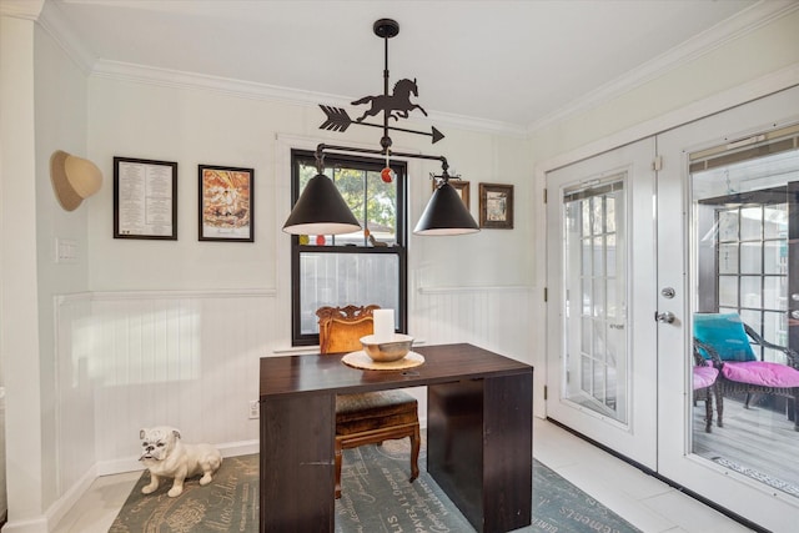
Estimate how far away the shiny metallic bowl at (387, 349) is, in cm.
187.2
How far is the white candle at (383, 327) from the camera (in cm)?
190.1
